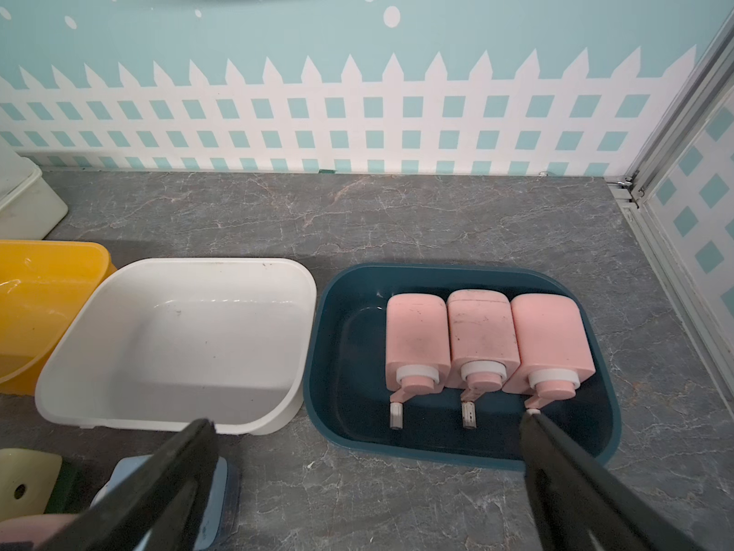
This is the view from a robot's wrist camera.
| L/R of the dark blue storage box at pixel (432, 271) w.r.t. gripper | Right |
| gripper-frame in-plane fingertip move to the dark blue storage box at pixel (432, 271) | 67mm to the right and 59mm down |
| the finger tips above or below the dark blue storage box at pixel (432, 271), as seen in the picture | Below |
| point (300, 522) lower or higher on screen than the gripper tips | Lower |
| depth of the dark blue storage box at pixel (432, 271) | 321mm |
